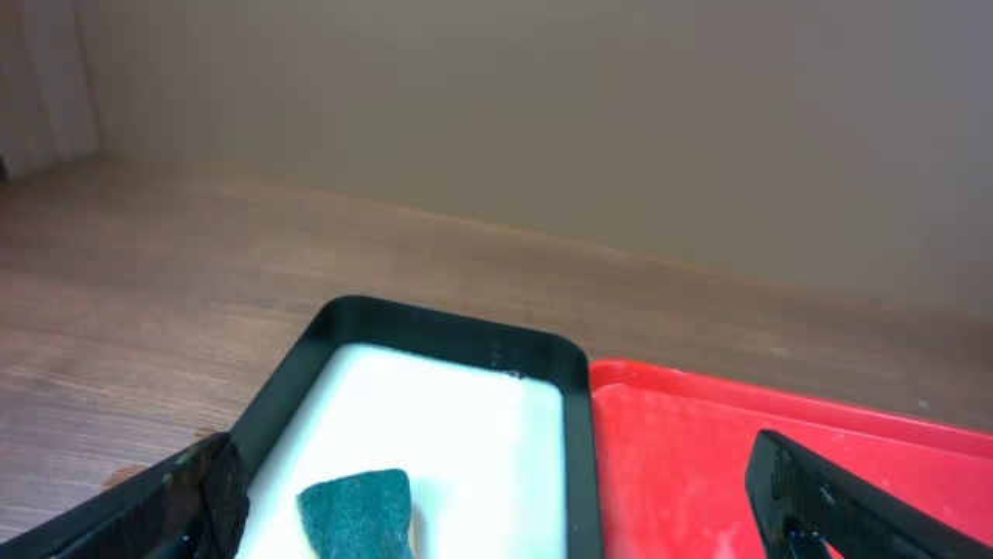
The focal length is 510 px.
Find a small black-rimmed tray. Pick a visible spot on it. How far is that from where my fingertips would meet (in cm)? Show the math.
Where the fingertips would meet: pixel (492, 459), depth ≈ 9.5 cm
Small black-rimmed tray: pixel (439, 395), depth ≈ 34.9 cm
Forward = object depth - fingertip depth = 34.9 - 9.5 = 25.4 cm
Right of the fingertips ≈ -3.9 cm
Down from the fingertips ≈ 4.5 cm
Distance = √(forward² + right² + down²) = √(25.4² + (-3.9)² + 4.5²) = 26.1 cm
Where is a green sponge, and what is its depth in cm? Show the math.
Position in the image: (357, 505)
Opposite edges: (302, 516), (410, 513)
Size in pixels = √((410 - 302)² + (516 - 513)²) = 108 px
Physical size ≈ 5.0 cm
Distance from the camera = focal length × physical size / size in pixels = 510 × 5.0 / 108 = 23.6 cm
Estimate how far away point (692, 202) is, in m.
0.595
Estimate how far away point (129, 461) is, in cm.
27.1
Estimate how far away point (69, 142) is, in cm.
58.8
